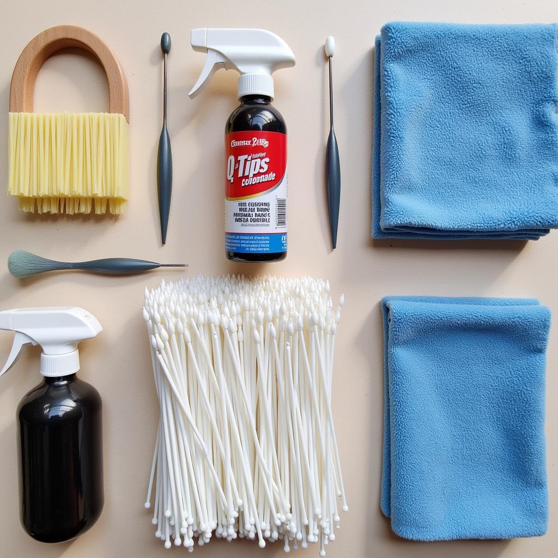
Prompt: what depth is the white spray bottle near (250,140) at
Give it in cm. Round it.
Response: I'd say 32 cm.

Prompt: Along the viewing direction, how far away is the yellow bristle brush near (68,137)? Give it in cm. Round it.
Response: Looks like 35 cm.

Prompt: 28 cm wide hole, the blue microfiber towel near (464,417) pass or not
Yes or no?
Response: yes

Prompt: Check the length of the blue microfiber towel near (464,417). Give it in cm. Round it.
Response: 17 cm end to end.

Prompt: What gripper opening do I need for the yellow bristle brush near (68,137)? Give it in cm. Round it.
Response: Close to 8 cm.

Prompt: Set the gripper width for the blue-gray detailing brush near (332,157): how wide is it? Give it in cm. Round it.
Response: Around 1 cm across.

